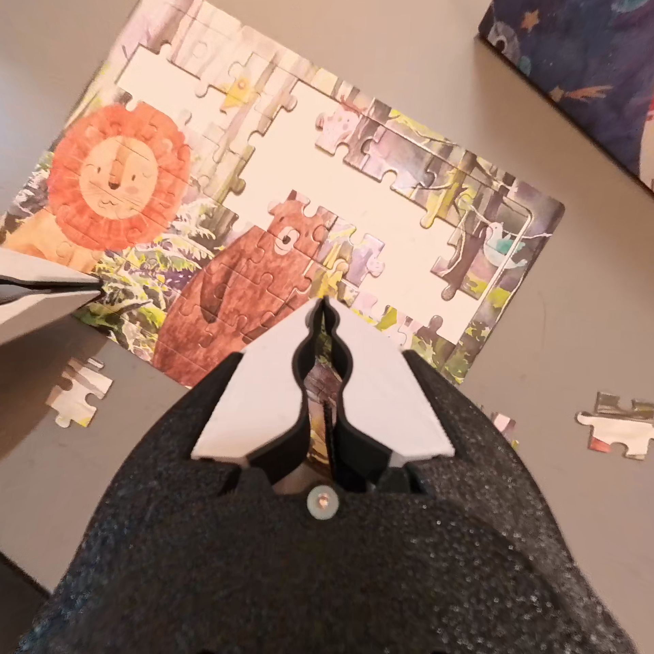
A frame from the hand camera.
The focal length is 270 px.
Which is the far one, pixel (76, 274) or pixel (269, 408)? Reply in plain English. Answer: Depth comparison of pixel (76, 274) and pixel (269, 408): the farther is pixel (76, 274).
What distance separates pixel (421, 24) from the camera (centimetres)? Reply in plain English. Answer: Along the camera's viewing axis, pixel (421, 24) is 17.3 centimeters out.
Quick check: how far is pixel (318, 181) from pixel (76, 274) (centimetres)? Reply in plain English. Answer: The Euclidean distance from pixel (318, 181) to pixel (76, 274) measures 14.5 centimeters.
